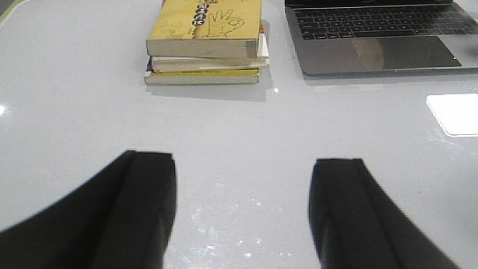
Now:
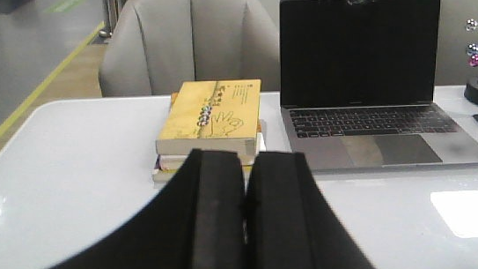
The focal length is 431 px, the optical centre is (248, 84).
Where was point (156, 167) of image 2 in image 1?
[148, 69]
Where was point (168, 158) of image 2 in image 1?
[161, 60]
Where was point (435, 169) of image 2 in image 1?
[452, 74]
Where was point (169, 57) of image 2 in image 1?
out of view
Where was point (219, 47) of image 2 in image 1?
out of view
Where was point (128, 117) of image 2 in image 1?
[118, 16]
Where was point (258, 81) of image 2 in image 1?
out of view
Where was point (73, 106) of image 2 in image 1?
[57, 2]
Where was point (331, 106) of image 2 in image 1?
[341, 5]
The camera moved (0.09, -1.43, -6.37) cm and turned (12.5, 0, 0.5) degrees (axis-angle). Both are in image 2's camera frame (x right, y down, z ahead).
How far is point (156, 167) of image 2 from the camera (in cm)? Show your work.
Same point in image 1: (148, 69)
Lens distortion: small
Without the rotation = (148, 69) rotated by (-12.5, 0, -0.5) degrees = (147, 165)
Parallax in x = 147 - 156 = -9 px, too small to triangulate
Depth ≈ 63.7 cm
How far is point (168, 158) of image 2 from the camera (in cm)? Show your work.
Same point in image 1: (161, 60)
Lens distortion: small
Without the rotation = (161, 60) rotated by (-12.5, 0, -0.5) degrees = (160, 155)
Parallax in x = 160 - 168 = -8 px, too small to triangulate
Depth ≈ 62.4 cm
